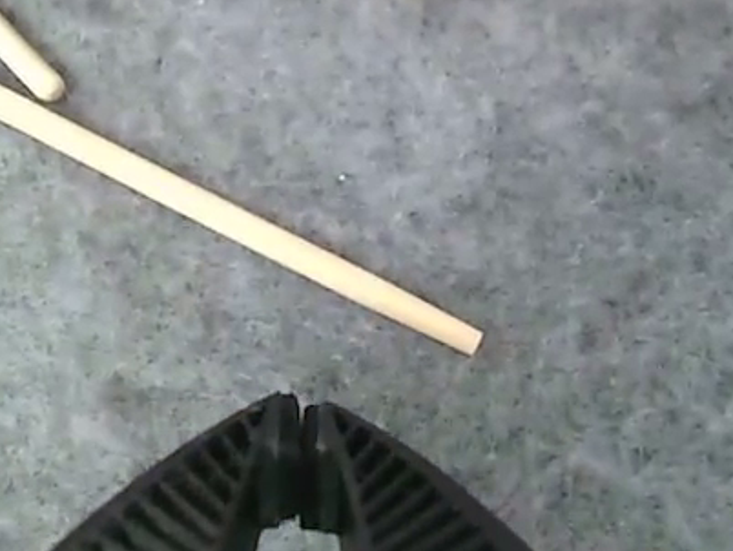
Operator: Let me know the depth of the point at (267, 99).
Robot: 15.0 cm
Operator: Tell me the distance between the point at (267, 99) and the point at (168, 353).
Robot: 4.9 cm
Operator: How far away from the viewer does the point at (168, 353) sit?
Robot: 14.3 cm
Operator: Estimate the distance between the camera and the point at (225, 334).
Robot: 14.3 cm
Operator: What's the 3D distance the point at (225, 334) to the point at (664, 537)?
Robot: 8.1 cm
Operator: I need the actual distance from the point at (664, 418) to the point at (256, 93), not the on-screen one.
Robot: 9.1 cm
